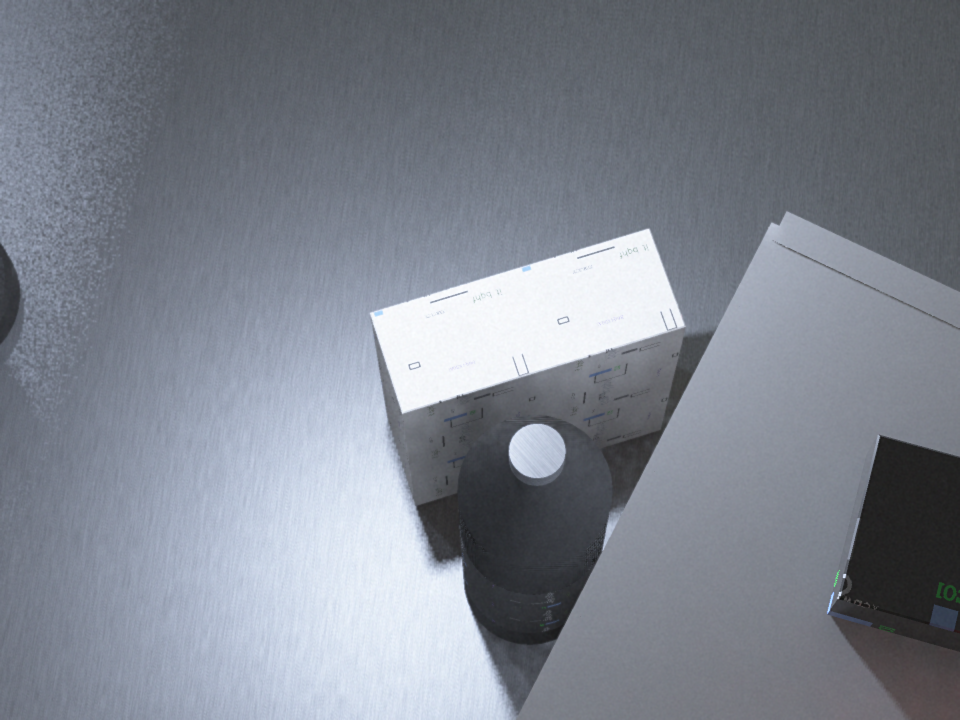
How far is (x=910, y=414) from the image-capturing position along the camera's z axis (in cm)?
88.2

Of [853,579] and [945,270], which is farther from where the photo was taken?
[945,270]

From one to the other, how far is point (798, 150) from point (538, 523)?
1.541 feet

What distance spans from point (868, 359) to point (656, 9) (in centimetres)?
75.9

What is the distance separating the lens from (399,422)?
135.2cm

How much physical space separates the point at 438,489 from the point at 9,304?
0.321 m

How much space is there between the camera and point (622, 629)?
85.5 cm

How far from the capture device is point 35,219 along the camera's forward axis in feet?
5.103

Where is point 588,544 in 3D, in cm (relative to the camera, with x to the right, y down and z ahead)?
(6.1, 10.4, 124.0)

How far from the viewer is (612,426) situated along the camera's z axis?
57.31 inches

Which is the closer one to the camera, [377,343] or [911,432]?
[911,432]

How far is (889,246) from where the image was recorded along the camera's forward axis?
1.544 metres

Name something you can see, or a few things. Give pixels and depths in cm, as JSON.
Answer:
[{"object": "box", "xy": [530, 355], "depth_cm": 129.4}]

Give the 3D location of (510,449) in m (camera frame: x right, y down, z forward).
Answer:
(0.016, 0.048, 1.176)

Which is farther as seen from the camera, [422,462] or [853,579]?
[422,462]

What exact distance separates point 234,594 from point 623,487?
0.270m

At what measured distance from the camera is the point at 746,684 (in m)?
0.848

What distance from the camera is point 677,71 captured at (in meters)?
1.588
